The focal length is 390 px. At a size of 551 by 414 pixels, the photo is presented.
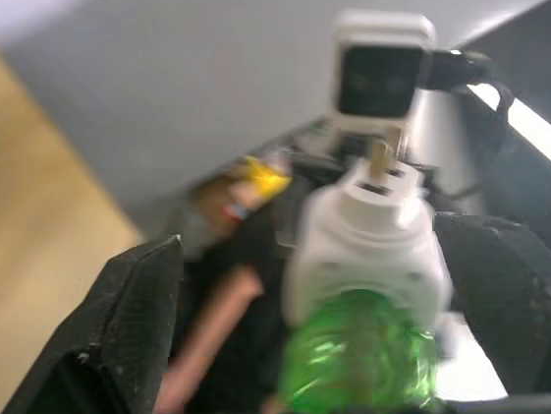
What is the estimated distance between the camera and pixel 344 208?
0.430 feet

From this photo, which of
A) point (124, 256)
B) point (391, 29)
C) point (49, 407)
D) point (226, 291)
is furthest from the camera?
point (226, 291)

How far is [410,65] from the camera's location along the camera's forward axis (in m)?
0.181

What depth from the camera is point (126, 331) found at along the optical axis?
0.070m

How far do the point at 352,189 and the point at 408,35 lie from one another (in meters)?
0.086

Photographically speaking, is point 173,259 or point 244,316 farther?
point 244,316

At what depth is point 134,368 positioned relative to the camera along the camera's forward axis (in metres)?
0.070

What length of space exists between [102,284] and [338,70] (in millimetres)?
150

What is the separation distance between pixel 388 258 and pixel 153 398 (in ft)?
0.257

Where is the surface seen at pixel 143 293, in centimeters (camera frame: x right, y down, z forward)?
(-2.7, 1.8, 7.9)

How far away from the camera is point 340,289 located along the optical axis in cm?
12.8

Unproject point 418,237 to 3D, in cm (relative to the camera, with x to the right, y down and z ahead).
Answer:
(4.7, 1.0, 12.5)

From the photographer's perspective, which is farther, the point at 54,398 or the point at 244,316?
the point at 244,316

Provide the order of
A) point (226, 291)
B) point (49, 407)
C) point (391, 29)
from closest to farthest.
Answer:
point (49, 407)
point (391, 29)
point (226, 291)

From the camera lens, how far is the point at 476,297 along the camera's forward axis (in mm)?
84

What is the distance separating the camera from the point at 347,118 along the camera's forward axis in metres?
0.201

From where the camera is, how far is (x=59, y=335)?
6.6cm

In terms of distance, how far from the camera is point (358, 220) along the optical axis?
0.127 meters

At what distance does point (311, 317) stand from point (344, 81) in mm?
118

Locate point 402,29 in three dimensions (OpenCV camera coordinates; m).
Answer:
(0.057, -0.079, 0.174)

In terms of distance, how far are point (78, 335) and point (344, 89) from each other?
6.57 inches

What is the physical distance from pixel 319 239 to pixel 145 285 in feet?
0.217

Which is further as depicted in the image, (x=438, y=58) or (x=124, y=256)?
(x=438, y=58)
